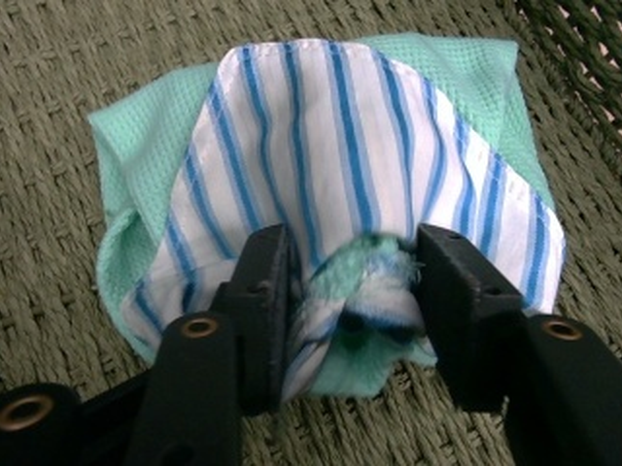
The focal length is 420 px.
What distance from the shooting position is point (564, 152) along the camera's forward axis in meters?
0.180

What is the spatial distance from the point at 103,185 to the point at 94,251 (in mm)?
30

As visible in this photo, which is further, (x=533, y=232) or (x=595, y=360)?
(x=533, y=232)

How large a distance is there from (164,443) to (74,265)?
12.7 centimetres

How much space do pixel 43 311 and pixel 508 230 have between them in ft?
0.509

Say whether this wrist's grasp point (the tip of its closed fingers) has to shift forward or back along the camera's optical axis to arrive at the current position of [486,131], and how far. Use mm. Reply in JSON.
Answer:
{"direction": "forward", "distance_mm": 20}

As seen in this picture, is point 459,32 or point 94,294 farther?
point 459,32

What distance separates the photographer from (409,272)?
0.315ft

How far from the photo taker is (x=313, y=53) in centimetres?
11.2

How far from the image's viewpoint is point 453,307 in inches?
3.12

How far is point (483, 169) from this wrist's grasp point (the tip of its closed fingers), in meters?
0.045

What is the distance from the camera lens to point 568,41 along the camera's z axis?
0.177 m

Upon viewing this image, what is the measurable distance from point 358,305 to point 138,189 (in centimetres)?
7.2

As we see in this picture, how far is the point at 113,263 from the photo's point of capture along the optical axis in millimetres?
121

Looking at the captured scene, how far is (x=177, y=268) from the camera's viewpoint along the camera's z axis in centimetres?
10.8

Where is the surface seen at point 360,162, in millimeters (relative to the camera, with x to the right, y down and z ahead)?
(11, -16, 97)

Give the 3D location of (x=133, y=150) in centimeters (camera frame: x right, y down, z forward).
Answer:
(-5.6, -2.6, 13.3)

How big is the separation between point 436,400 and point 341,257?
87mm

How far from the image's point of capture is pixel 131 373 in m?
0.146

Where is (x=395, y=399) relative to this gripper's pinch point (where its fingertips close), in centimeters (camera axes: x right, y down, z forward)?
(1.9, 5.1, 3.5)

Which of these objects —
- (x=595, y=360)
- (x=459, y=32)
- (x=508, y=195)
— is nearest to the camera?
(x=595, y=360)

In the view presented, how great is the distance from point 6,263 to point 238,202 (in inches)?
3.99

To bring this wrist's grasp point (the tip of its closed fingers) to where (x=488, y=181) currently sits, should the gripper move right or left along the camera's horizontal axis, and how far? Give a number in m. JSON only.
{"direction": "right", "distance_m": 0.038}

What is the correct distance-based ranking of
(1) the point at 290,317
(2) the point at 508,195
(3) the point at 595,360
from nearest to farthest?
(3) the point at 595,360 → (1) the point at 290,317 → (2) the point at 508,195

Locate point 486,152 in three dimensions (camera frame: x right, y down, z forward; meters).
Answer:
(0.050, -0.023, 0.120)

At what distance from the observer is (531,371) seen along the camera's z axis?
64 millimetres
